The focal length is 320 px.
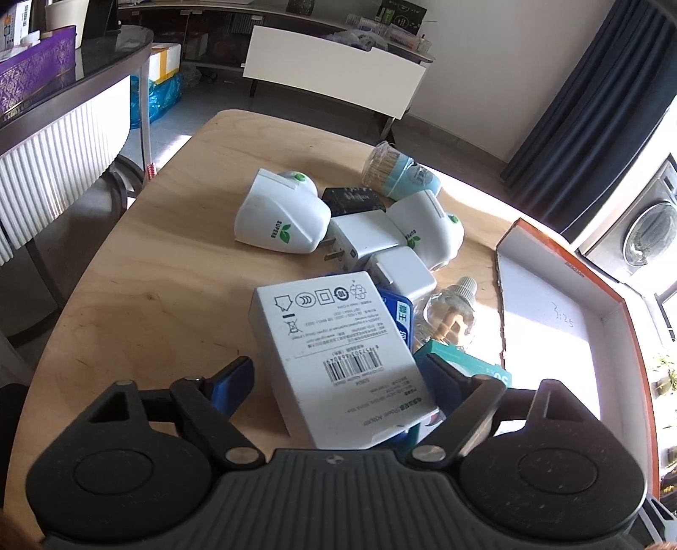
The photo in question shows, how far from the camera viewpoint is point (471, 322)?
0.659 feet

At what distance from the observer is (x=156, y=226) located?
19.5 centimetres

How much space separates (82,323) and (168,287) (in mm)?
60

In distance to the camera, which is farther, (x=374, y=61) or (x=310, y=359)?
(x=374, y=61)

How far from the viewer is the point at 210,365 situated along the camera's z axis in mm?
155

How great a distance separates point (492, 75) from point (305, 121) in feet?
2.965

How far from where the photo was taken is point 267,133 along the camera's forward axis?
1.006ft

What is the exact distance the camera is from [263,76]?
0.867 m

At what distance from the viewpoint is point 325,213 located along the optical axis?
195mm

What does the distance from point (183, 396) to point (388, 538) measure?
0.071 metres

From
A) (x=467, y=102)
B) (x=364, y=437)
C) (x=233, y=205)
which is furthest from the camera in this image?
(x=467, y=102)

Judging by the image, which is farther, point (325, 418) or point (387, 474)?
point (325, 418)

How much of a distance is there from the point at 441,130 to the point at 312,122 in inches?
25.98

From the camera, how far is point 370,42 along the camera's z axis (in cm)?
80.0

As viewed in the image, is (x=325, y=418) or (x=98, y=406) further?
(x=325, y=418)

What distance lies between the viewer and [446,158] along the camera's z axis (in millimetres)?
1316

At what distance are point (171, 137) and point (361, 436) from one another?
1.066 metres

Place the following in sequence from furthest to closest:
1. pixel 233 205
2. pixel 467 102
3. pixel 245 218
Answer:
pixel 467 102
pixel 233 205
pixel 245 218

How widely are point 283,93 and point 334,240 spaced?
4.398 ft

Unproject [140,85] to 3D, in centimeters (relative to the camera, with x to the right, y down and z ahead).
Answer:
(-38.3, -39.8, 43.0)

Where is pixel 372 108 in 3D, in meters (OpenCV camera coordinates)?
(0.123, -0.624, 0.956)

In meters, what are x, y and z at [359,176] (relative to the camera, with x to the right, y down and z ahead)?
(0.023, -0.114, 0.304)

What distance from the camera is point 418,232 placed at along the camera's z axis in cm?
22.1
